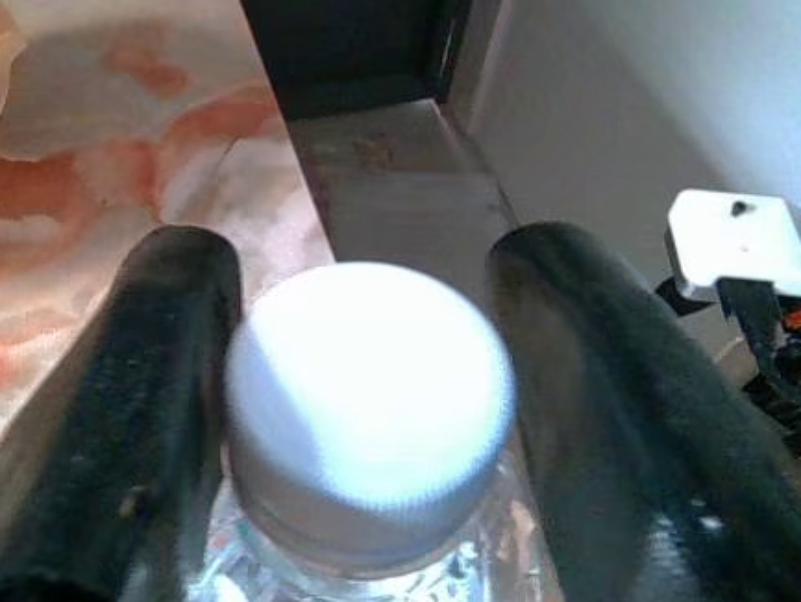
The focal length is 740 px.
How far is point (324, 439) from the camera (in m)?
0.071
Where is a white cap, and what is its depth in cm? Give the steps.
Location: (370, 399)
Edge pixels: (369, 263), (369, 573)
Apparent size = 573 - 263 = 310 px
Real size ≈ 3.3 cm
Distance from the camera = focal length * real size / apparent size = 740 * 3.3 / 310 = 7.9 cm
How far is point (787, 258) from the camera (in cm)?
32.3
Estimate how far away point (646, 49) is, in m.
0.834
